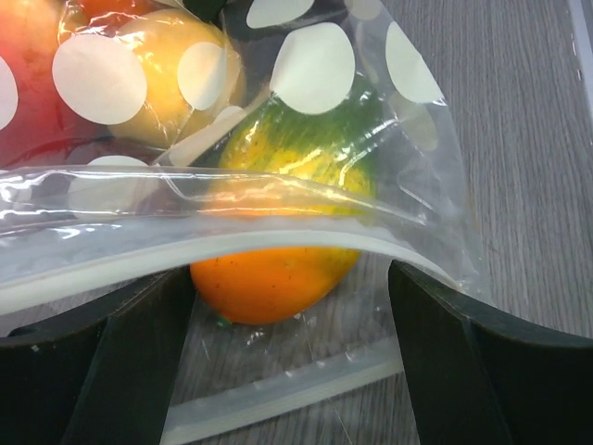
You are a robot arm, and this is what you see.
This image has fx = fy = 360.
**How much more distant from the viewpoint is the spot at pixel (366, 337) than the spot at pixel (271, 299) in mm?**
The gap is 31 mm.

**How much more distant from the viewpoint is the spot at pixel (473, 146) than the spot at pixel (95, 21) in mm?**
The gap is 80 mm.

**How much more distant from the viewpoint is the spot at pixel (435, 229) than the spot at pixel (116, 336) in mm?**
The gap is 91 mm.

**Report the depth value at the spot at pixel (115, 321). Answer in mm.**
Around 84 mm.

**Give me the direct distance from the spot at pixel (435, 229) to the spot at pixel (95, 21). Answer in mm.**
Around 163 mm, point to point.

